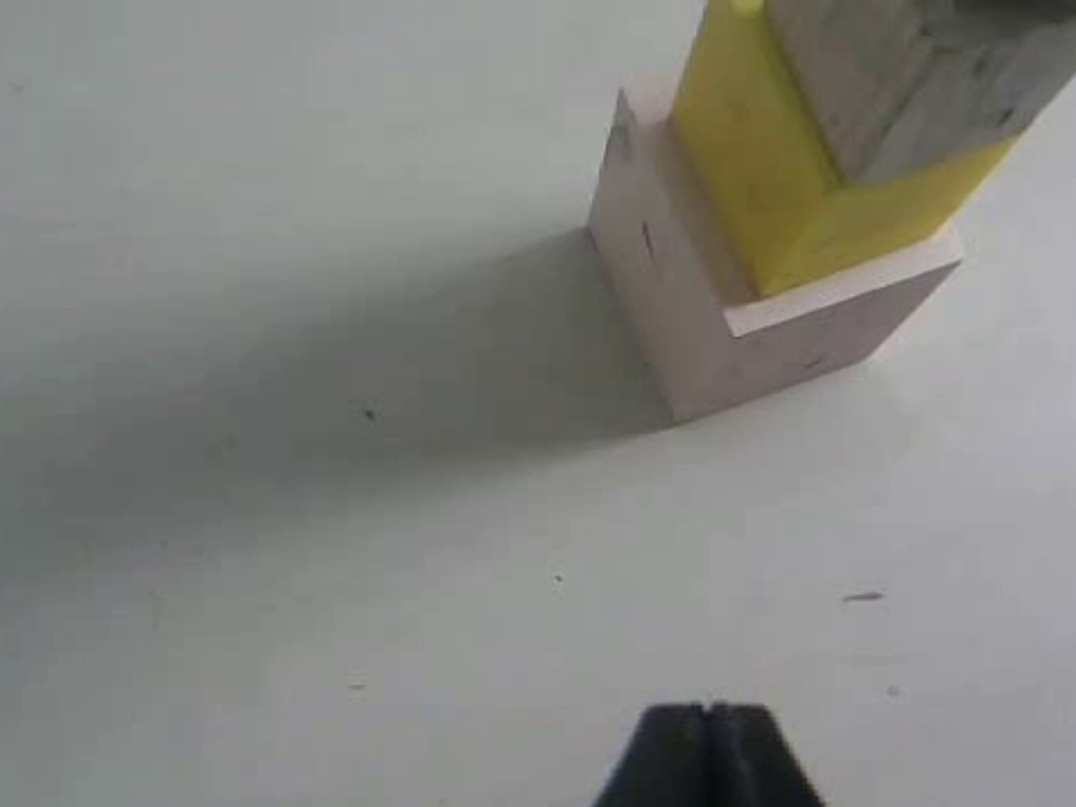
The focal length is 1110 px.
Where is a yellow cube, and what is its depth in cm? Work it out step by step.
Location: (796, 224)
Edge pixels: (677, 99), (923, 236)
Span in the image = sqrt((923 - 677)**2 + (236 - 99)**2) = 282 px
Actual span ~ 7.8 cm
Distance = focal length * actual span / span in the image = 1110 * 7.8 / 282 = 30.7 cm
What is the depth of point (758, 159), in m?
0.28
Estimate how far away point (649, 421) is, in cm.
38.2
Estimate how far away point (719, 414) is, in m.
0.39
